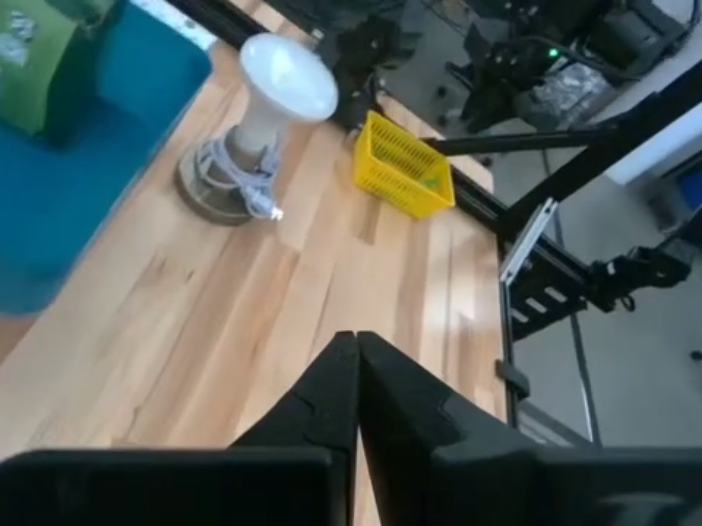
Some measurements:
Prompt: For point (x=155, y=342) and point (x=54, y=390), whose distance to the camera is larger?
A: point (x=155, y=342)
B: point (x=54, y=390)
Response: A

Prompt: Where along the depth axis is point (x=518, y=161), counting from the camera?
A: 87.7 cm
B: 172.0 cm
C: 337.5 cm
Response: C

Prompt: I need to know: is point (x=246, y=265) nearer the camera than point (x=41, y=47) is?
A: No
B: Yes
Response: A

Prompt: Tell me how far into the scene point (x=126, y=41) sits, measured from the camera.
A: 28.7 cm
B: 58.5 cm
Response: A

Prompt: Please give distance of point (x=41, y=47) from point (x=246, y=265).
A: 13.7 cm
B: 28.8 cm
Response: B

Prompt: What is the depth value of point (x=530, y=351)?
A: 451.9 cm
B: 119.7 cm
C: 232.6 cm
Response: C

